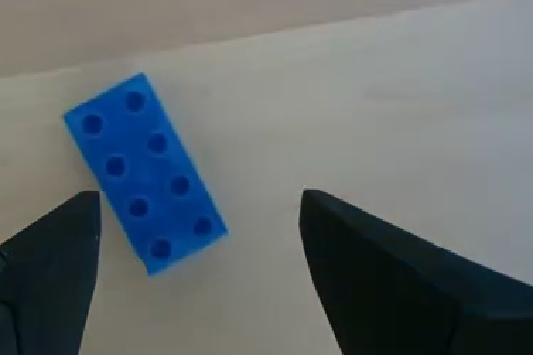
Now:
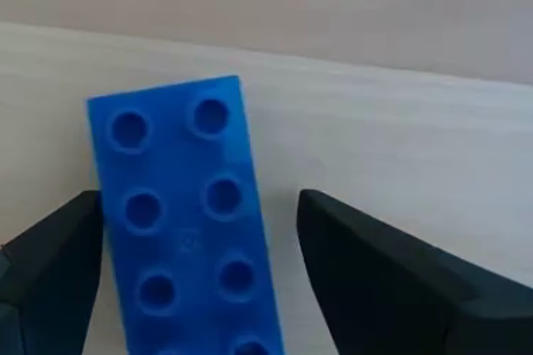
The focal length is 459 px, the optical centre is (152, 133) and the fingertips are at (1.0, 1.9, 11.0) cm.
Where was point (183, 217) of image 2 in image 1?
[139, 162]
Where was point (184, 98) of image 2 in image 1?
[117, 95]
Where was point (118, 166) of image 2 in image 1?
[92, 146]
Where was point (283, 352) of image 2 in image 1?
[220, 217]
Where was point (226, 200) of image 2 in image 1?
[160, 144]
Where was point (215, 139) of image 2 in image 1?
[142, 113]
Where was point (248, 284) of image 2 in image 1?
[187, 188]
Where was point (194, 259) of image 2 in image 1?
[152, 184]
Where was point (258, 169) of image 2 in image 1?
[173, 122]
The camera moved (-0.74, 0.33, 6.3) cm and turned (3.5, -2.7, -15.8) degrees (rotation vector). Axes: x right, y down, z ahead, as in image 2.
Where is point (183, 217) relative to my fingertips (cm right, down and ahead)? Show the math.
In image 1: (139, 162)
Lens distortion: small
Corrected for the turn = (139, 162) rotated by (-3.5, 2.7, 15.8) degrees = (149, 188)
Disparity in x = 149 - 183 = -34 px
Pixels from centre = 149 - 152 = -3 px
Depth = (focal length × move right - pixels from centre × move ahead) / disparity = (459 × (-0.74) - (-3) × 6.3) / (-34) = (-339.66 - (-18.9)) / (-34) = -320.76 / (-34) = 9.4 cm
Right of the camera = (x - centre x) × depth / focal length = (183 - 152) × 9.4 / 459 = 0.6 cm
Down from the camera = (y - centre y) × depth / focal length = (217 - 133) × 9.4 / 459 = 1.7 cm
Offset = (right, down, depth) - fingertips = (0.6, 1.7, 9.4) - (1.0, 1.9, 11.0) = (-0.4, -0.2, -1.6) cm
Between the fingers? yes
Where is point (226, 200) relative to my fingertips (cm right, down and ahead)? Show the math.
In image 1: (160, 144)
Lens distortion: small
Corrected for the turn = (160, 144) rotated by (-3.5, 2.7, 15.8) degrees = (174, 177)
Disparity in x = 174 - 226 = -52 px
Pixels from centre = 174 - 152 = 22 px
Depth = (focal length × move right - pixels from centre × move ahead) / disparity = (459 × (-0.74) - 22 × 6.3) / (-52) = (-339.66 - 138.6) / (-52) = -478.26 / (-52) = 9.2 cm
Right of the camera = (x - centre x) × depth / focal length = (226 - 152) × 9.2 / 459 = 1.5 cm
Down from the camera = (y - centre y) × depth / focal length = (200 - 133) × 9.2 / 459 = 1.3 cm
Offset = (right, down, depth) - fingertips = (1.5, 1.3, 9.2) - (1.0, 1.9, 11.0) = (0.5, -0.6, -1.8) cm
Between the fingers? maybe
